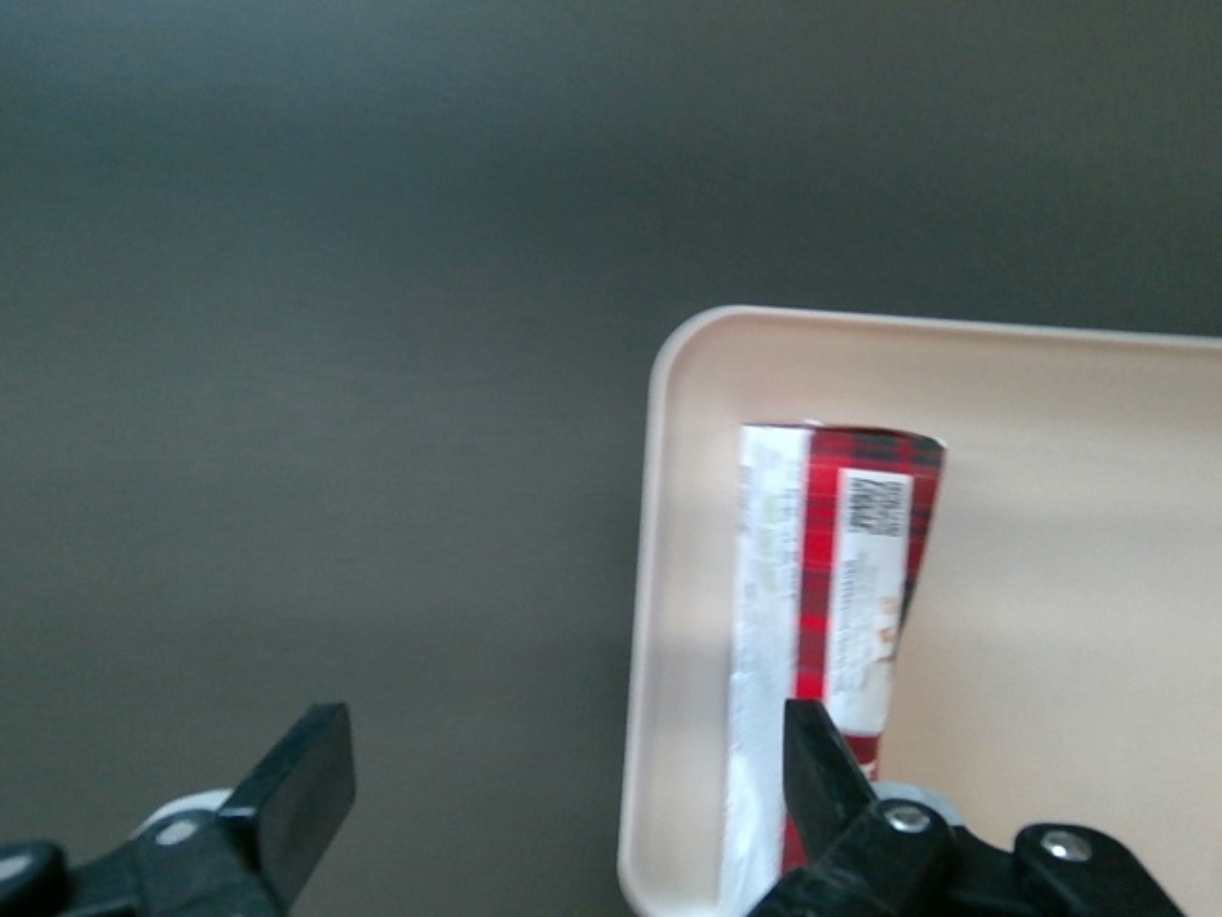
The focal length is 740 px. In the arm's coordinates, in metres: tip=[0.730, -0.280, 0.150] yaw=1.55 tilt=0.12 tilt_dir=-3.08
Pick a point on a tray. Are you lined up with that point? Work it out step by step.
Tray: at (659, 574)
Going straight down, the gripper lands at: (589, 578)
Error right in the image: about 0.030 m
Error up in the image: about 0.002 m
Image right, in the arm's axes = (cos(yaw), sin(yaw)) = (cos(1.55), sin(1.55)) = (0.021, 1.000)
Image up, in the arm's axes = (-sin(yaw), cos(yaw)) = (-1.000, 0.021)
Move = error right * image right + error up * image up = 0.030 * (0.021, 1.000) + 0.002 * (-1.000, 0.021) = (-0.001, 0.030) m
Target = tip + move = (0.730, -0.280) + (-0.001, 0.030) = (0.729, -0.250) m
Length of the move = sqrt((-0.001)^2 + 0.030^2) = 0.030 m
Lined up (within 0.02 m)? 0.030 >= 0.02, so no
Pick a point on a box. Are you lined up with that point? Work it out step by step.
Box: at (841, 593)
Going straight down, the gripper lands at: (589, 578)
Error right in the image: about 0.080 m
Error up in the image: about 0.012 m (measured in the arm's xy plane; from this camera angle, the point appears below the landing spot)
Image right, in the arm's axes = (cos(yaw), sin(yaw)) = (cos(1.55), sin(1.55)) = (0.021, 1.000)
Image up, in the arm's axes = (-sin(yaw), cos(yaw)) = (-1.000, 0.021)
Move = error right * image right + error up * image up = 0.080 * (0.021, 1.000) + 0.012 * (-1.000, 0.021) = (-0.010, 0.080) m
Target = tip + move = (0.730, -0.280) + (-0.010, 0.080) = (0.720, -0.200) m
Length of the move = sqrt((-0.010)^2 + 0.080^2) = 0.081 m
Lined up (within 0.02 m)? 0.081 >= 0.02, so no
